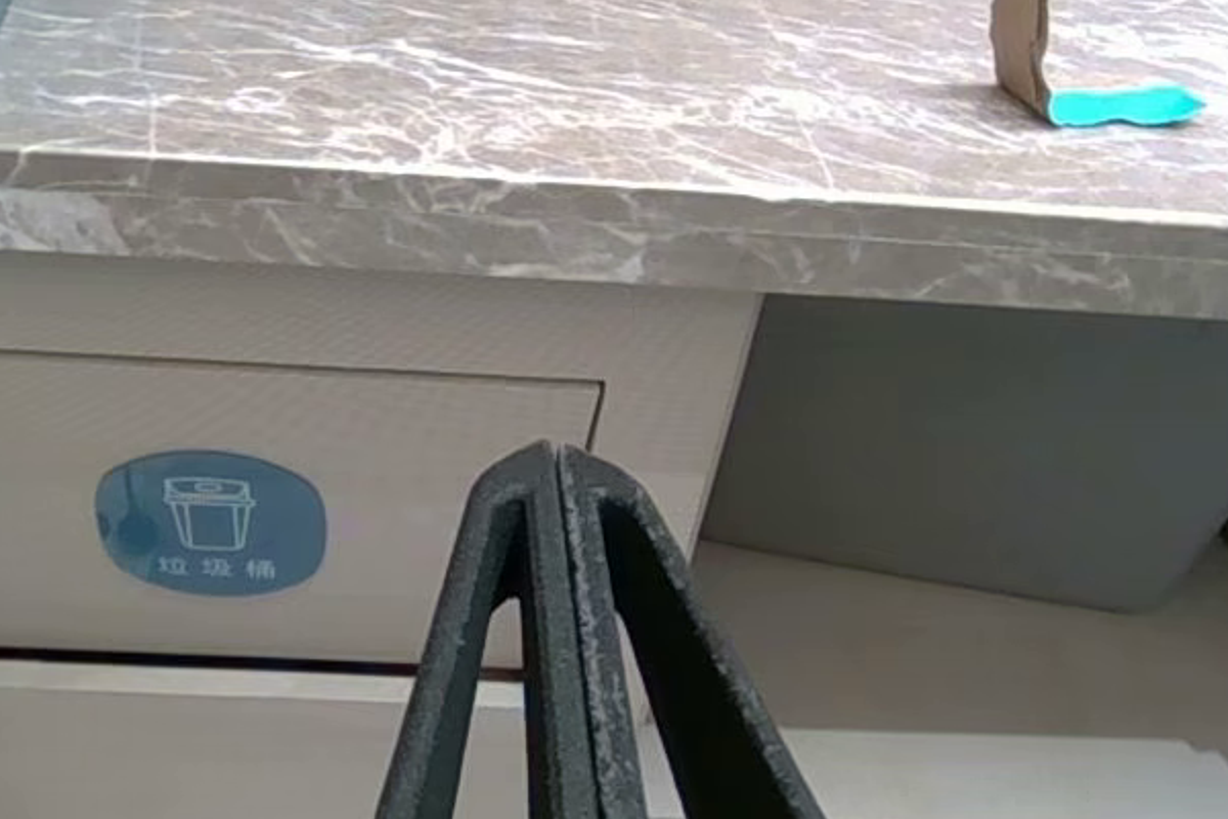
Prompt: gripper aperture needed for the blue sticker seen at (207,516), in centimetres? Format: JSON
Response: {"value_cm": 10.3}

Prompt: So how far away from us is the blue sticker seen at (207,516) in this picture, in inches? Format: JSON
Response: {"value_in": 23.3}

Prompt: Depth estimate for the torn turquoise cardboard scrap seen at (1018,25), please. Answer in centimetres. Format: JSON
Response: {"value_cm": 46.7}

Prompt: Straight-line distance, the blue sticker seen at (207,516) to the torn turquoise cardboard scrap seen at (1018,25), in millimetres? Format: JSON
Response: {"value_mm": 376}

